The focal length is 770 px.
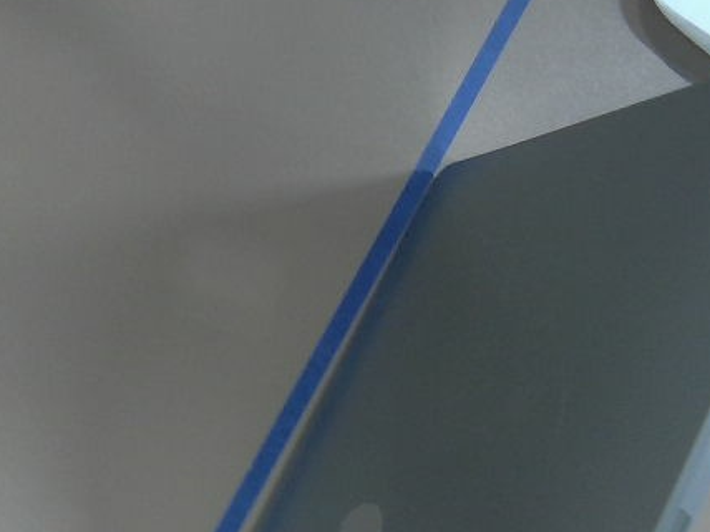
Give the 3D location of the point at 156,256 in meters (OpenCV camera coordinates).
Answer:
(-0.077, -0.004, 0.299)

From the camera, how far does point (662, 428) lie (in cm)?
16.2

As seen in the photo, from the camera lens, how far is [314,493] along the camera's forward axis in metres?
0.295

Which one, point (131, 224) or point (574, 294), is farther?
point (131, 224)

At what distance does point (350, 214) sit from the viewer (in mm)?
333

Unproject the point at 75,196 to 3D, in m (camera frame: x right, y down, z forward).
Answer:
(-0.103, -0.025, 0.286)

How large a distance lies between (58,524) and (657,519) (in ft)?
0.739

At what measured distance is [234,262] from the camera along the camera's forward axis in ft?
1.025

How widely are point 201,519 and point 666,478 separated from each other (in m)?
0.210

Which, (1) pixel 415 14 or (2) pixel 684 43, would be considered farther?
(2) pixel 684 43

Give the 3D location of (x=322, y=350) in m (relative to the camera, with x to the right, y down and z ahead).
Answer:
(-0.014, 0.036, 0.330)

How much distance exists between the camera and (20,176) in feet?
0.911

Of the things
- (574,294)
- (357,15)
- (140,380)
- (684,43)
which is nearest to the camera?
(574,294)

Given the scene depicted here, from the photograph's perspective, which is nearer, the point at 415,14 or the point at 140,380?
the point at 140,380

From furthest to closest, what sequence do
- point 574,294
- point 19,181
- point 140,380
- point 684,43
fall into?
point 684,43, point 140,380, point 19,181, point 574,294

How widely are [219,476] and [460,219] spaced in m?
0.144

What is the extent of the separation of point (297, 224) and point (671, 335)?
180mm

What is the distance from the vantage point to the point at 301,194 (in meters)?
0.323

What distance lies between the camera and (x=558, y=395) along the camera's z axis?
0.198 metres

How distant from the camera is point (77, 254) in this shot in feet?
0.941

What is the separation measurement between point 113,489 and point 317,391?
0.091 meters

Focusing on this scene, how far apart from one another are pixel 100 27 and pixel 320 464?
0.185 m

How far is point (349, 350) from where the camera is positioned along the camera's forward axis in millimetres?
334
